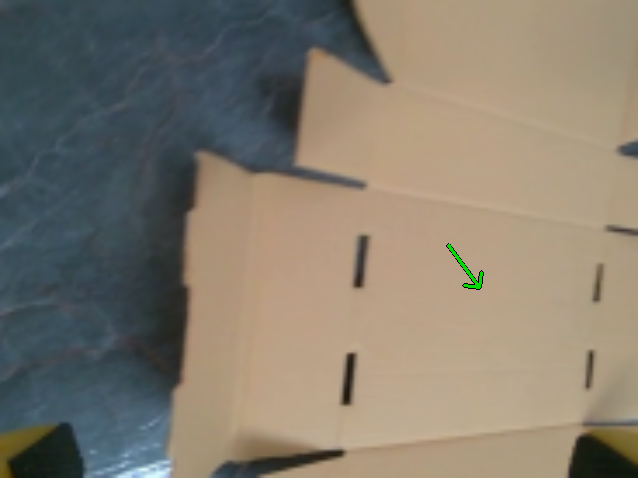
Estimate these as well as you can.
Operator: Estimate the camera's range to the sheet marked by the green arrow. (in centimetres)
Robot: 22.6
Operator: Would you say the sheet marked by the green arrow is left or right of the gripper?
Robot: right
